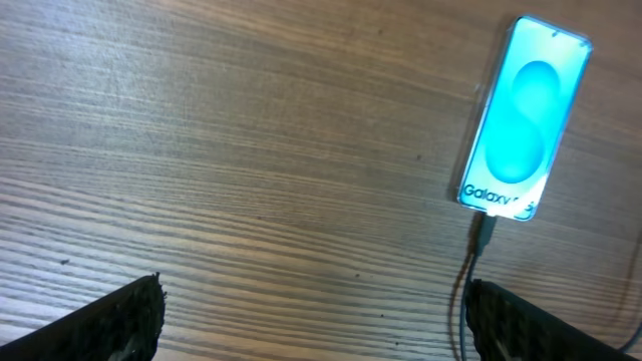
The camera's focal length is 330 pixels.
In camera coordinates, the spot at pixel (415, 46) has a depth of 0.233m.
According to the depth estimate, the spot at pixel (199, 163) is 0.219m from the camera.
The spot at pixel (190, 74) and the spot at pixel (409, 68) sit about 0.151m from each other.
